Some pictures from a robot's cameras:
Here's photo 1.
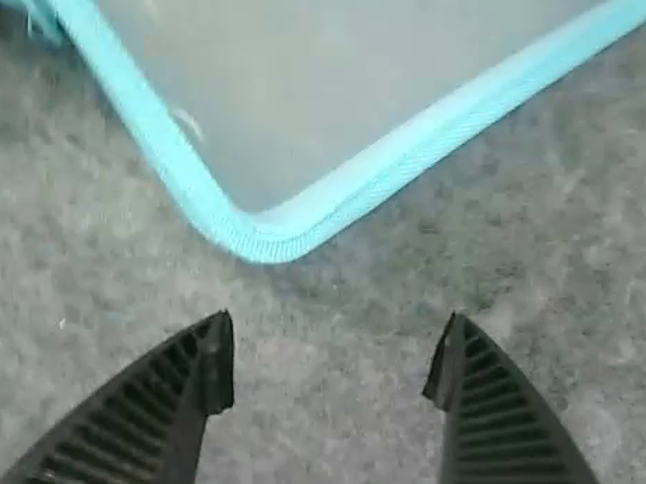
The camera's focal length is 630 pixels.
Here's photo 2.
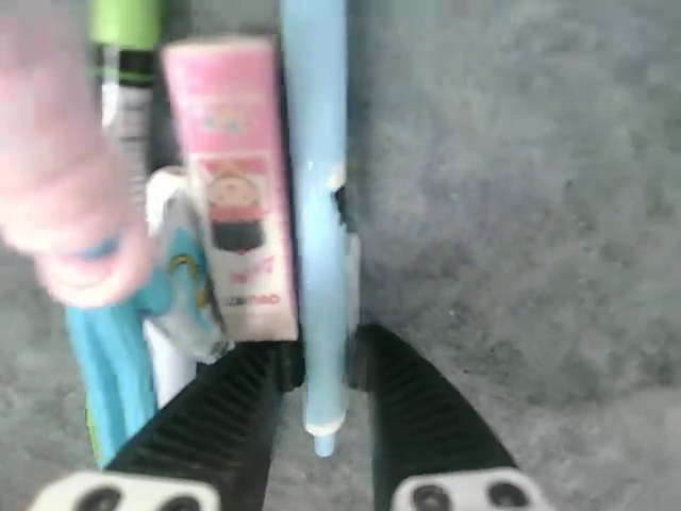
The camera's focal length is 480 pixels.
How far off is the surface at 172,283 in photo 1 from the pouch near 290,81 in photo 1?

~8.0 cm

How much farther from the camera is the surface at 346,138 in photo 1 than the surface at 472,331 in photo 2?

9.9 cm

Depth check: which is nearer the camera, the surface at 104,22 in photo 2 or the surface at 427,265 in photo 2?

The surface at 104,22 in photo 2

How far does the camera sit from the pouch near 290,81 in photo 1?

~21.0 cm

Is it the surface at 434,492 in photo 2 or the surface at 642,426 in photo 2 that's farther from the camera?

The surface at 642,426 in photo 2

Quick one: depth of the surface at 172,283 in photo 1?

~21.3 cm

